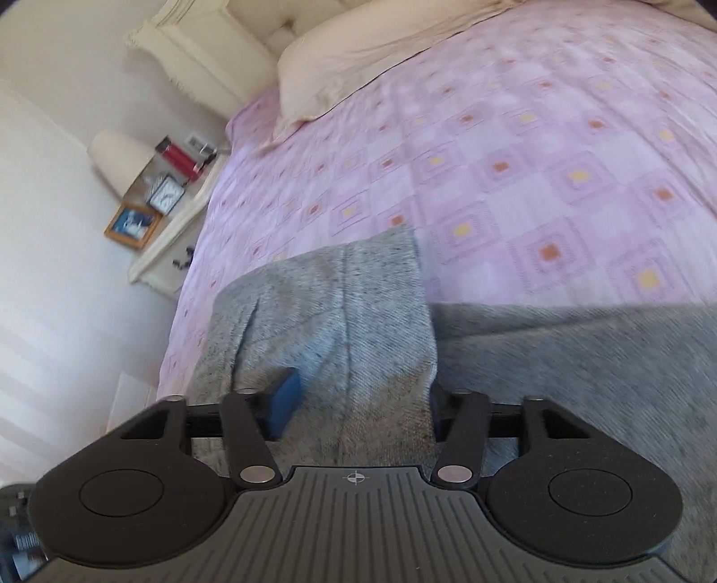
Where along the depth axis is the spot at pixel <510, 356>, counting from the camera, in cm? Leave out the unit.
11.9

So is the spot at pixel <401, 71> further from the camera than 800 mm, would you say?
No

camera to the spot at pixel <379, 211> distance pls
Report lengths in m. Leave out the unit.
0.258

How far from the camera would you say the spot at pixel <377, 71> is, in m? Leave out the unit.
0.471

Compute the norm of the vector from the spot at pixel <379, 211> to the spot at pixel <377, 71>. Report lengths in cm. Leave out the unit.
38.0

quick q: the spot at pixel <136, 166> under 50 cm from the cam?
No

